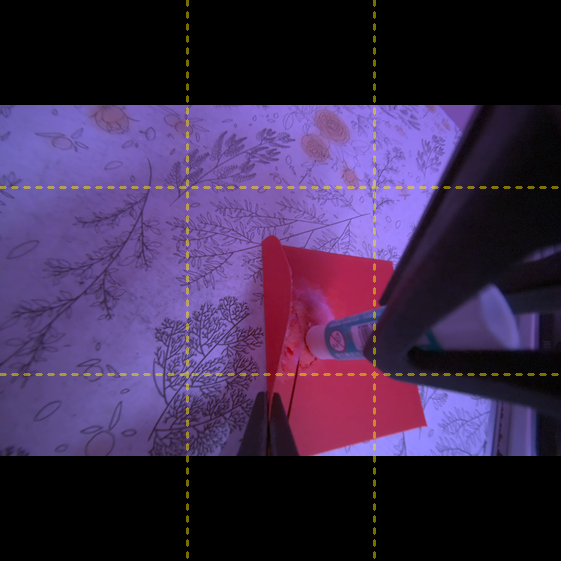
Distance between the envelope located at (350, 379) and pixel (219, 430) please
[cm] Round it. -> 8
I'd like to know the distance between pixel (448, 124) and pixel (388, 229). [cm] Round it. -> 26
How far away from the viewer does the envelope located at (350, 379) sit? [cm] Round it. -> 12
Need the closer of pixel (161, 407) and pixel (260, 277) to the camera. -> pixel (161, 407)
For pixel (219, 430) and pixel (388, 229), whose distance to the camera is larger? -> pixel (388, 229)
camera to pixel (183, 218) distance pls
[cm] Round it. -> 11
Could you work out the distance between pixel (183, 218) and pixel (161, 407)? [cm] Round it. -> 9
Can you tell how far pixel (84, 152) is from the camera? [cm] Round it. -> 10
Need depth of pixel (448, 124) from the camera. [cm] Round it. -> 30
